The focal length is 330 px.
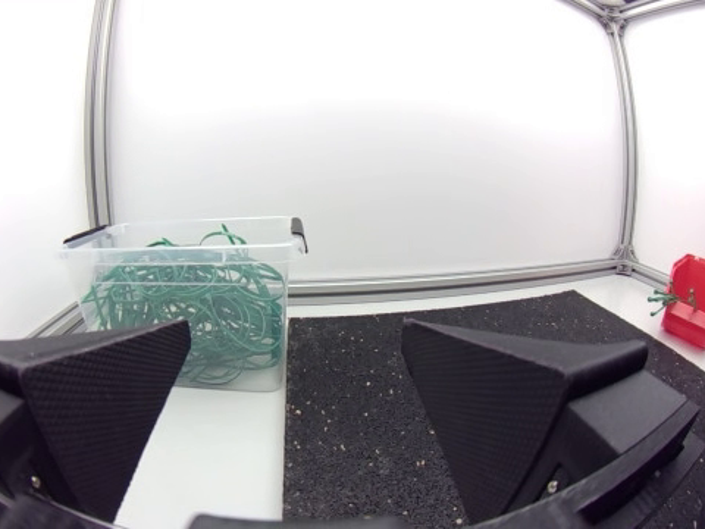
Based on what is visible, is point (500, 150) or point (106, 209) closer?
point (106, 209)

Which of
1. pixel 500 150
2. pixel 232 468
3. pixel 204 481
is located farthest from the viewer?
pixel 500 150

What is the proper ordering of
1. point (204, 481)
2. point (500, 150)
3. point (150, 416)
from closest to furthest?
point (150, 416)
point (204, 481)
point (500, 150)

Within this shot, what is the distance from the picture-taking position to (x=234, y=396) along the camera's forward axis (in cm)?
33.7

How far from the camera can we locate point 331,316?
0.528m

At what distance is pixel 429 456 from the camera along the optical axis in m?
0.253

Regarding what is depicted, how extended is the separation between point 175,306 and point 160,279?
3.2 cm

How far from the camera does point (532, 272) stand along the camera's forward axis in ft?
2.262

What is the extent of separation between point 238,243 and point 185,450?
0.928 feet

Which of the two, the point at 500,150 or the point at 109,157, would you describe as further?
the point at 500,150

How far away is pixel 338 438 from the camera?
27.5cm

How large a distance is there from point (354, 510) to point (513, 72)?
80.1 cm

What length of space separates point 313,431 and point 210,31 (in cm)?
65.6

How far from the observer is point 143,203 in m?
0.539

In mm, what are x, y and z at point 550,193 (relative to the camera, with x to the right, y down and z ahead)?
(484, -157, 691)

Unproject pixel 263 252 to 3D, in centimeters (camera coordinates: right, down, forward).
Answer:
(-7.7, -1.1, 28.3)

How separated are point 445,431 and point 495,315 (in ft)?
1.683

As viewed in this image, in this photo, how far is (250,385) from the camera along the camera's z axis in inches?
13.63

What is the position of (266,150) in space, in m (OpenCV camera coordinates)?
(-0.150, -0.204, 0.557)

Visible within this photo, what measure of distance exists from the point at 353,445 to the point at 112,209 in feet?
1.962

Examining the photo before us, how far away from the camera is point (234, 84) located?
0.510m

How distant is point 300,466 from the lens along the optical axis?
23.9cm

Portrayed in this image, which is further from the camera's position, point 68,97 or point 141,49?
point 141,49
